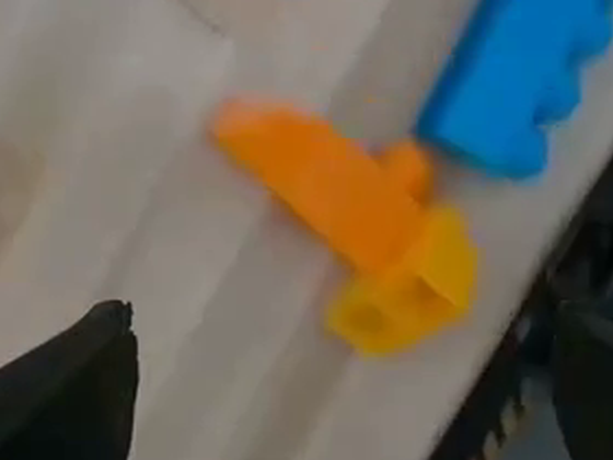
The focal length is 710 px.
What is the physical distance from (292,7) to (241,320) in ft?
0.483

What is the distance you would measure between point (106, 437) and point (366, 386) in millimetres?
279

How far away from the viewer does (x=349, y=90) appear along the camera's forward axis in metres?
0.331

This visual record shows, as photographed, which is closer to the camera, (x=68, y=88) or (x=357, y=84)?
(x=68, y=88)

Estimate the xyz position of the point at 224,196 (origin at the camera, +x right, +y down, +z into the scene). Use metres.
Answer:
(-0.038, -0.016, 0.326)

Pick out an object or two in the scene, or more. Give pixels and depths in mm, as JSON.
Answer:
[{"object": "orange block", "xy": [329, 185], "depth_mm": 304}, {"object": "yellow block", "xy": [408, 292], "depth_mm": 305}]

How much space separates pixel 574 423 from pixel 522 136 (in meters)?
0.244

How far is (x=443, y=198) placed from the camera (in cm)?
34.9

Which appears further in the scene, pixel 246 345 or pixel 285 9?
pixel 246 345

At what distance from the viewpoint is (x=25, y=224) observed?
0.309 meters

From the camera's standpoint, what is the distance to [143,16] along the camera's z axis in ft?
1.002

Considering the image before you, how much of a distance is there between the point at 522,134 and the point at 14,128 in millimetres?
225

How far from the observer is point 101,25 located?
302 mm

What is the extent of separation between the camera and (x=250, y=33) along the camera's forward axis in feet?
1.040

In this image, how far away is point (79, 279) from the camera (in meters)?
0.318

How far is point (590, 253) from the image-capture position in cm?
33.9

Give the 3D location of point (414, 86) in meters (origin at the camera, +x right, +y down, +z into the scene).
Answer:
(0.051, -0.068, 0.338)
